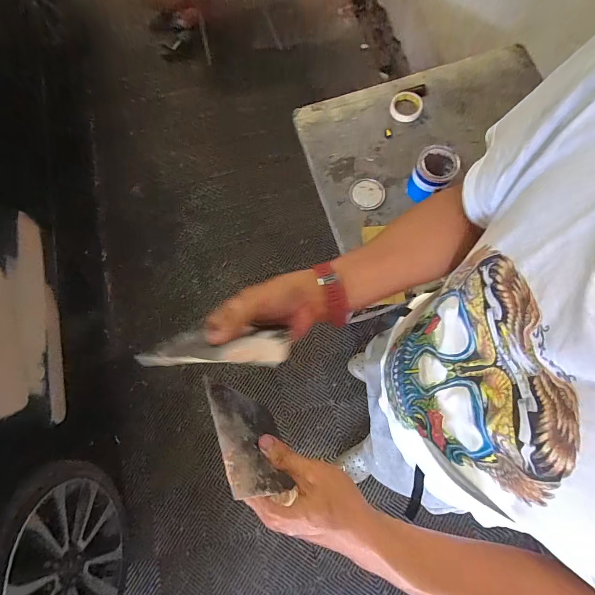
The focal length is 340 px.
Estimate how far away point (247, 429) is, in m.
0.35
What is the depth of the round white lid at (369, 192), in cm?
98.2
